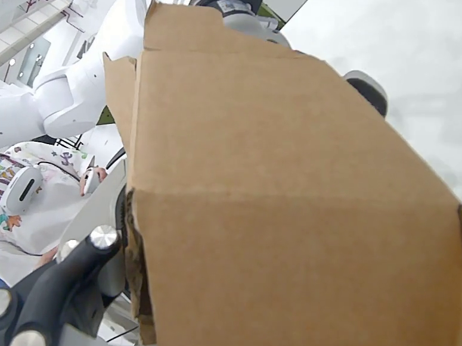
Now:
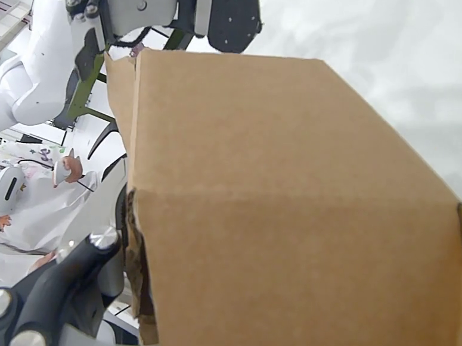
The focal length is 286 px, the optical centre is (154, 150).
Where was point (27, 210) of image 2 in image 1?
[38, 214]
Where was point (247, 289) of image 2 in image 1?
moved
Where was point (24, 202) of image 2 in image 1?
[37, 205]
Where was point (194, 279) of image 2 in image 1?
moved
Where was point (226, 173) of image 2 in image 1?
moved
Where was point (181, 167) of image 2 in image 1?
moved
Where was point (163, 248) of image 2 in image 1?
moved
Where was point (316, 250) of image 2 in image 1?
moved
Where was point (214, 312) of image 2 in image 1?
moved
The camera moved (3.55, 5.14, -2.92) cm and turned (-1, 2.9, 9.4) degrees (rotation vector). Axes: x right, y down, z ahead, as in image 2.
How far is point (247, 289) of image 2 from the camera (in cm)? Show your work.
In image 1: it moved, so can't triangulate
Depth by eye: about 5.9 cm
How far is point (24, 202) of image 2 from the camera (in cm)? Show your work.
In image 1: (37, 205)
Lens distortion: small
Without the rotation = (37, 205) rotated by (1, -2.9, -9.4) degrees = (31, 221)
Disparity in y = 221 - 202 = 19 px
Pixels from centre = 221 - 150 = 71 px
Depth = (focal length * move down - pixels from centre * move ahead) / disparity = (286 * 5.14 - 71 * (-2.92)) / 19 = (1470.04 - (-207.32)) / 19 = 1677.36 / 19 = 88.3 cm
